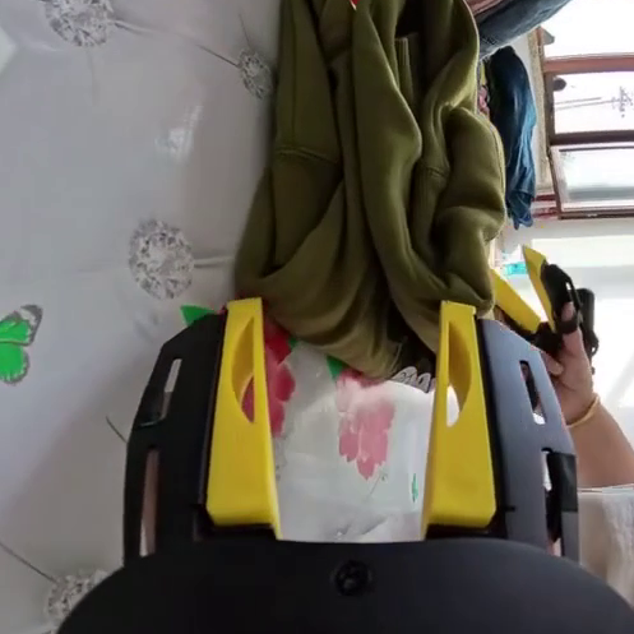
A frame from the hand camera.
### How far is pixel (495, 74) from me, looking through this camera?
0.57 m.

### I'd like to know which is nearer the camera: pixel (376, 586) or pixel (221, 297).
Pixel (376, 586).

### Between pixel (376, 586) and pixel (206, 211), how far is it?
0.17 m.

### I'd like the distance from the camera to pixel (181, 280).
0.16 m.

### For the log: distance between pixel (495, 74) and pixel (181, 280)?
0.76 m.

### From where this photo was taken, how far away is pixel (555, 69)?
1.47 m.

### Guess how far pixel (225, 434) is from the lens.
0.08 m.

